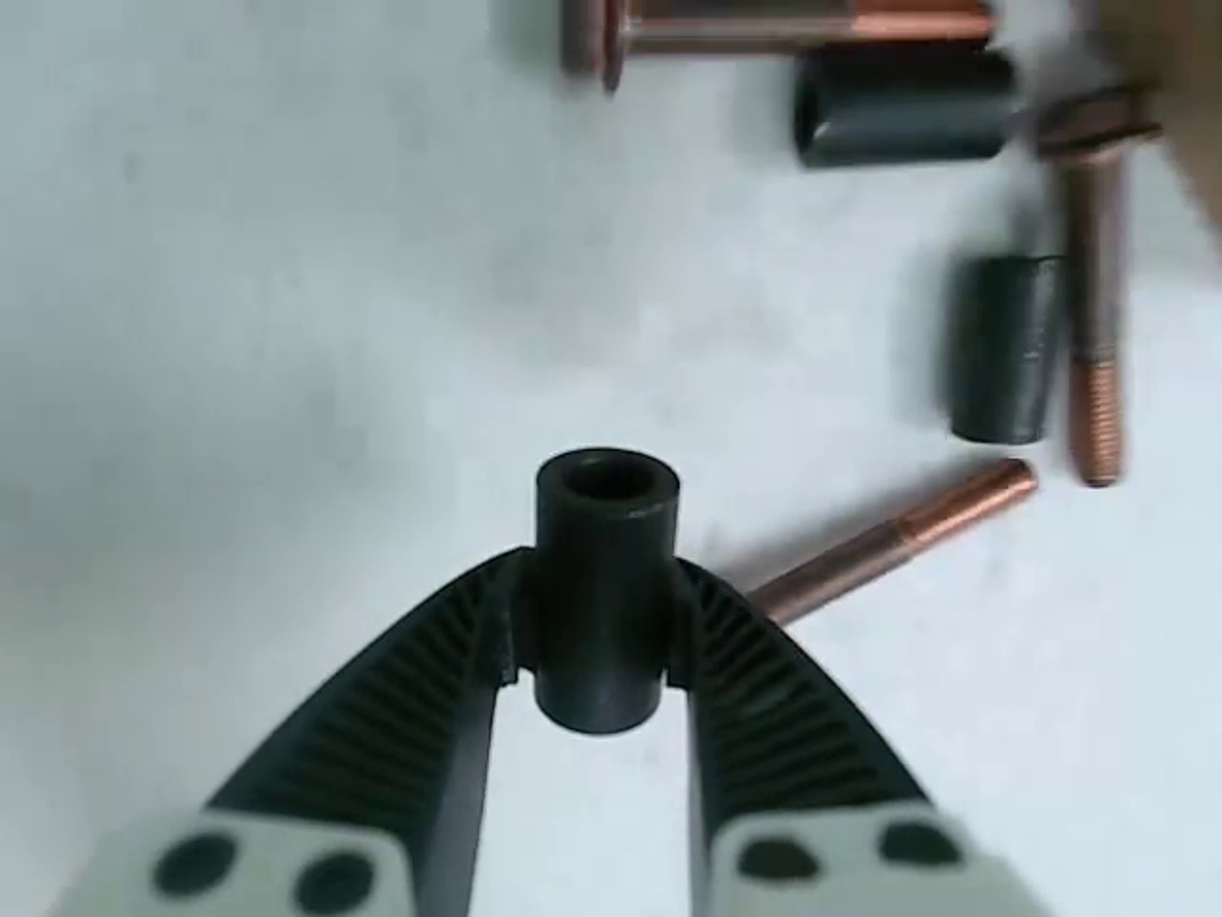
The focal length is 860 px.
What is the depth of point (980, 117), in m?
0.141
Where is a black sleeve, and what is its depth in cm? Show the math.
Location: (606, 575)
Edge pixels: (600, 447), (600, 734)
Size in the image = 734 − 447 = 287 px
Real size ≈ 4.3 cm
Depth = focal length × real size / size in the image = 860 × 4.3 / 287 = 12.9 cm
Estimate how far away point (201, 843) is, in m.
0.075
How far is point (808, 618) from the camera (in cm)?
18.4
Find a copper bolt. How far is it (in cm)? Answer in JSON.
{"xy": [896, 541], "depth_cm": 17.0}
